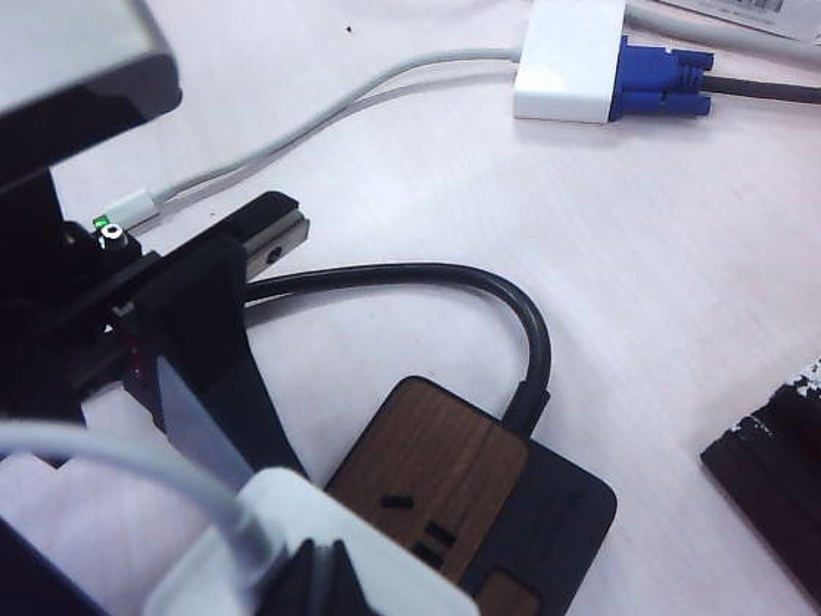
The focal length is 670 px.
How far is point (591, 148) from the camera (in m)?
0.278
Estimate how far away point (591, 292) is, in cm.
24.8
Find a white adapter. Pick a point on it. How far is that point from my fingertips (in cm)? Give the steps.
Where the fingertips would meet: at (321, 556), depth ≈ 9.6 cm
White adapter: at (568, 70), depth ≈ 28.0 cm
Ahead = object depth - fingertip depth = 28.0 - 9.6 = 18.4 cm
Right of the fingertips ≈ 8.5 cm
Down from the fingertips ≈ -13.1 cm
Distance = √(ahead² + right² + down²) = √(18.4² + 8.5² + (-13.1)²) = 24.1 cm
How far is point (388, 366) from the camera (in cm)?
24.7
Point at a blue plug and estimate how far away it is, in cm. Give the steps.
Position in the image: (659, 83)
Edge pixels: (616, 77), (699, 91)
Size in pixels = √((699 - 616)² + (91 - 77)²) = 84 px
Actual size ≈ 3.3 cm
Distance = focal length · actual size / size in pixels = 670 · 3.3 / 84 = 26.3 cm
